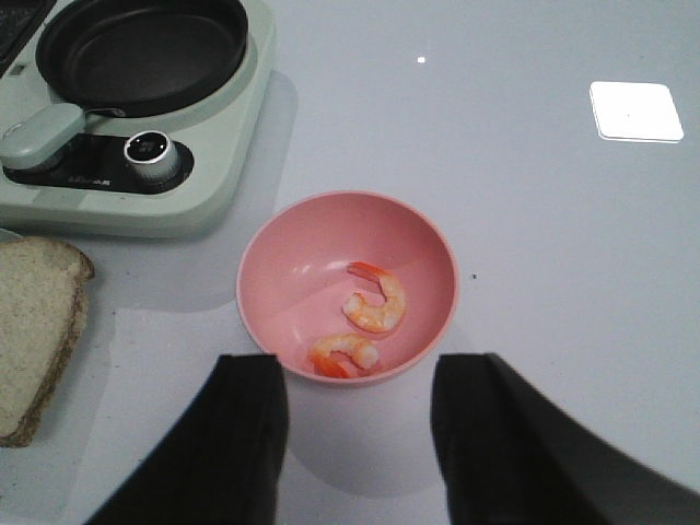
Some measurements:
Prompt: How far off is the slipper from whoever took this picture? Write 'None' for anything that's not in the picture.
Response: None

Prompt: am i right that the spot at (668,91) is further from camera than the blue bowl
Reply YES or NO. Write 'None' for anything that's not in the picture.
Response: None

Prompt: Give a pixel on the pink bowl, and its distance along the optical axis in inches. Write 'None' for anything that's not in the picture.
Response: (273,273), 14 in

